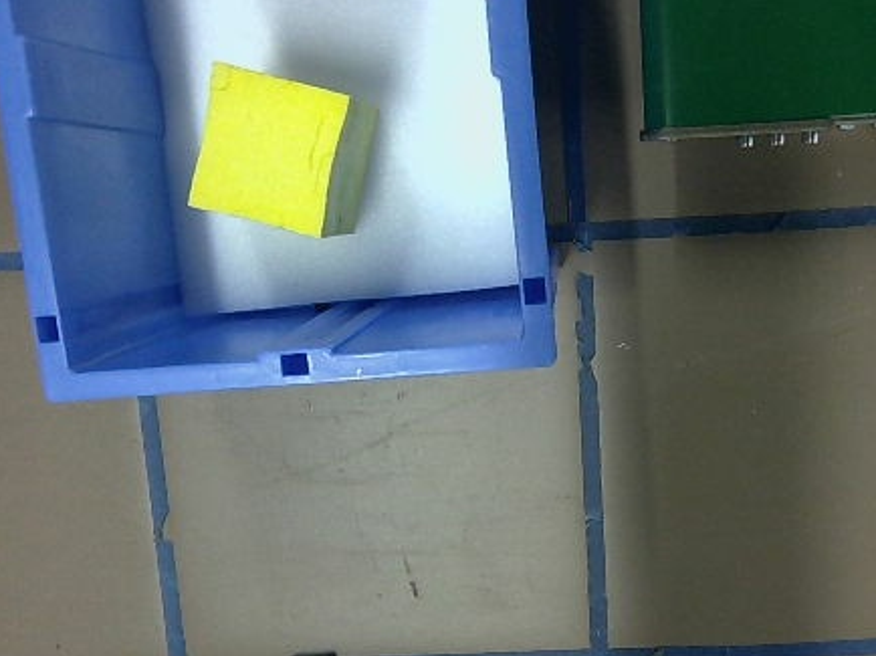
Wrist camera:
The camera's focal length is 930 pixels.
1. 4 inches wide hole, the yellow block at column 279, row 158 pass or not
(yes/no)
Yes.
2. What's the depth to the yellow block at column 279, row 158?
15.8 inches.
